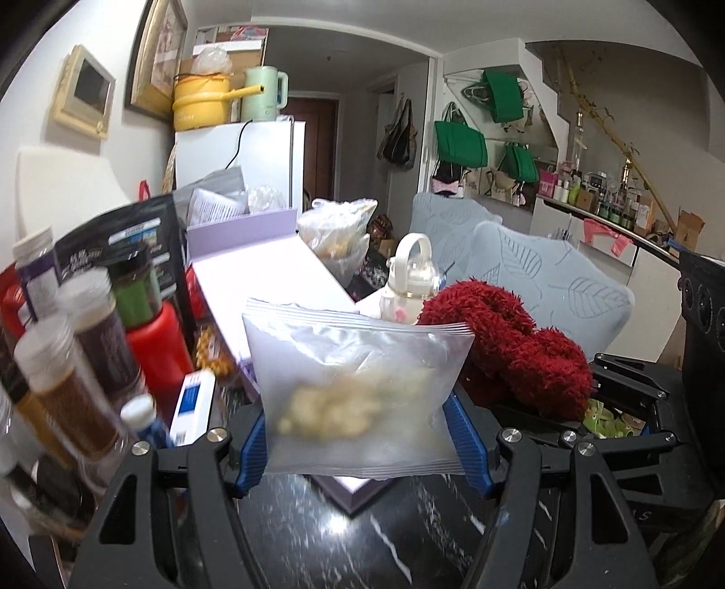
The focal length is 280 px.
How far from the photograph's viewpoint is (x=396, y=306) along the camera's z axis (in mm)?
413

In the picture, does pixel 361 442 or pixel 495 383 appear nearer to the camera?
pixel 361 442

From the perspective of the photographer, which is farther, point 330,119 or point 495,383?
point 330,119

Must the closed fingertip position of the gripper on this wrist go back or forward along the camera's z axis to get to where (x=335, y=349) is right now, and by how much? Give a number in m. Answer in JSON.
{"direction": "back", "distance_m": 0.033}

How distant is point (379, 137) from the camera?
2585mm

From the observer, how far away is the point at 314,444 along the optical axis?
3.53 inches

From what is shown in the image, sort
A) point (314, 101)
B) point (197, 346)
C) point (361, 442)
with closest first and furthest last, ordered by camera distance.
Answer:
point (361, 442) → point (197, 346) → point (314, 101)

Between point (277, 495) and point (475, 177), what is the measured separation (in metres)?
2.44

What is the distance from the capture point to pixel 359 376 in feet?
0.32

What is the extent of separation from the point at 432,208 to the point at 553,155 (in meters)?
1.45

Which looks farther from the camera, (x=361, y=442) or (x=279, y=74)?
(x=279, y=74)

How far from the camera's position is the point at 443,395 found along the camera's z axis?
100 millimetres

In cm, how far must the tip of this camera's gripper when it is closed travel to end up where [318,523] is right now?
21.2

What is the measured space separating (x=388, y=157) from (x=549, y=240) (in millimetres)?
1950

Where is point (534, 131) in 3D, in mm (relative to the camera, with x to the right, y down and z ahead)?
(1729, -1755, 1969)

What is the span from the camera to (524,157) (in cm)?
192.5

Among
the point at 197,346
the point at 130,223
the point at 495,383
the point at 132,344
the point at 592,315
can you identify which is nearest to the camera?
the point at 495,383

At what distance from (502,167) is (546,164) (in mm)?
447

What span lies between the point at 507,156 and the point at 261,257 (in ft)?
8.08

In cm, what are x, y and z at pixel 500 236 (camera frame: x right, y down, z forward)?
(34.6, -17.4, 61.7)

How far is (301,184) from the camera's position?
1020 millimetres

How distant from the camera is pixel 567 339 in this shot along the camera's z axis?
0.374 ft

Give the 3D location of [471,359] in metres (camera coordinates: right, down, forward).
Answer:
(0.051, 0.024, 0.120)

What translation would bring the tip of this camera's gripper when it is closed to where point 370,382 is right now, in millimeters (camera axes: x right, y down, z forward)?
(4, -8, -34)

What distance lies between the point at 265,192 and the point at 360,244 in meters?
0.34

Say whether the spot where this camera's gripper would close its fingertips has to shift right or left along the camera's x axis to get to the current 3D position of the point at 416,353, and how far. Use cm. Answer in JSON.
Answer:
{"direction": "right", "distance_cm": 2.1}

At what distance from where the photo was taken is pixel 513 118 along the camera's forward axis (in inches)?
66.33
